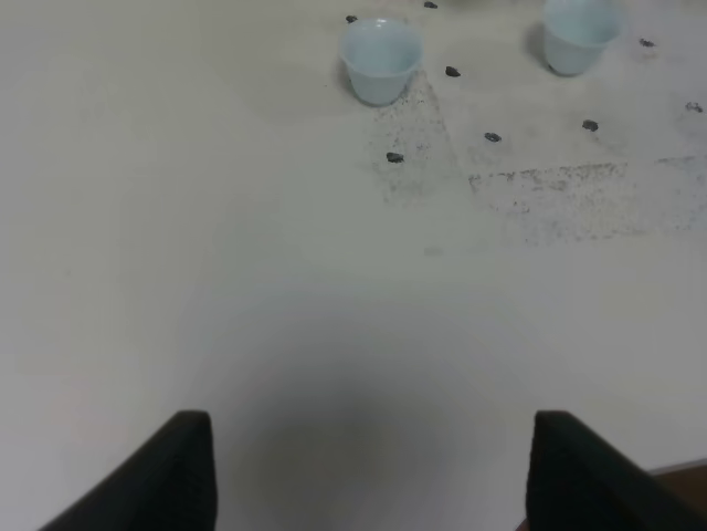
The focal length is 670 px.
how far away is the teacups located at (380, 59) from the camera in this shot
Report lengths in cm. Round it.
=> 46 centimeters
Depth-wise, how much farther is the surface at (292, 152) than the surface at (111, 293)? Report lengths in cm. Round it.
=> 6 centimeters
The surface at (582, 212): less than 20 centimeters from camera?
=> no
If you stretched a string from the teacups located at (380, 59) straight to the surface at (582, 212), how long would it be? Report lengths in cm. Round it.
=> 17 centimeters
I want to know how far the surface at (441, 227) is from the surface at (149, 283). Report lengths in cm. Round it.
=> 18 centimeters
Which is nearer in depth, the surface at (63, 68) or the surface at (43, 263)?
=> the surface at (43, 263)
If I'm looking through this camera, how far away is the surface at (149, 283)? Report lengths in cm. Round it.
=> 38 centimeters
